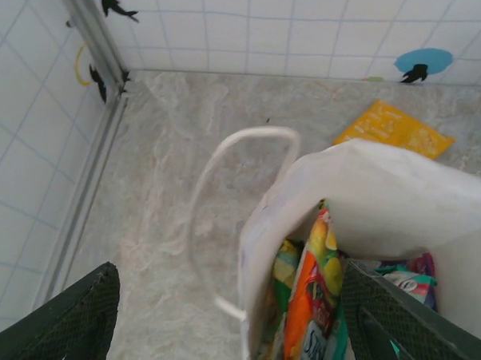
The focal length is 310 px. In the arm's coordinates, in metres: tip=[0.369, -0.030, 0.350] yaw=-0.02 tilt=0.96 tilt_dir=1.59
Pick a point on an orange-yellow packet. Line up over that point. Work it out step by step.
Orange-yellow packet: pixel (318, 283)
Going straight down, the gripper lands at: (243, 318)
Offset right in the picture ≈ 0.071 m
Offset up in the picture ≈ 0.024 m
Picture right, in the arm's axes = (cos(yaw), sin(yaw)) = (cos(-0.02), sin(-0.02)) = (1.000, -0.020)
Picture up, in the arm's axes = (-sin(yaw), cos(yaw)) = (0.020, 1.000)
Move = offset right × picture right + offset up × picture up = 0.071 × (1.000, -0.020) + 0.024 × (0.020, 1.000) = (0.071, 0.023) m
New position = tip + move = (0.369, -0.030) + (0.071, 0.023) = (0.440, -0.007) m
Distance to move = √(0.071² + 0.023²) = 0.075 m
Lined up before moving (within 0.02 m)? 0.075 ≥ 0.02, so no
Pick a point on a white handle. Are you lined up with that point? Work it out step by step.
White handle: pixel (268, 132)
Going straight down, the gripper lands at: (243, 318)
Offset right in the picture ≈ 0.050 m
Offset up in the picture ≈ 0.283 m
Picture right, in the arm's axes = (cos(yaw), sin(yaw)) = (cos(-0.02), sin(-0.02)) = (1.000, -0.020)
Picture up, in the arm's axes = (-sin(yaw), cos(yaw)) = (0.020, 1.000)
Move = offset right × picture right + offset up × picture up = 0.050 × (1.000, -0.020) + 0.283 × (0.020, 1.000) = (0.056, 0.282) m
New position = tip + move = (0.369, -0.030) + (0.056, 0.282) = (0.425, 0.252) m
Distance to move = √(0.056² + 0.282²) = 0.288 m
Lined up (within 0.02 m)? 0.288 ≥ 0.02, so no
